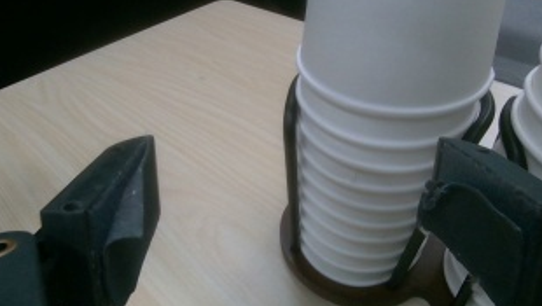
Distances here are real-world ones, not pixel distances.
Say how far pixel column 273, row 221 is from pixel column 315, row 4. A rough figure will do. Write numbers in words. Answer: nineteen centimetres
In three-dimensional space, how far apart are pixel column 27, row 175 and pixel column 469, row 250? A rough figure will do. Write numbers in words. Answer: thirty-eight centimetres
Depth estimate for pixel column 100, row 305, please. A rough figure will do. Write numbers in words. Answer: seven centimetres
in the picture how much farther away pixel column 35, row 109 is than pixel column 27, row 175
A rough figure will do. Write numbers in words. Answer: eight centimetres
How do pixel column 166, row 116 and pixel column 469, row 250 compare, which is closer to the camera? Answer: pixel column 469, row 250
For this image, determine the depth of pixel column 315, row 4. A rough figure will do. Write numbers in words. Answer: sixteen centimetres
From the camera, how far is pixel column 273, row 221? A rough figure will do. Write numbers in words. Answer: thirty centimetres
How long would a straight line from pixel column 166, row 116 to pixel column 35, row 109 be? A rough figure will do. Write numbers in words. Answer: sixteen centimetres
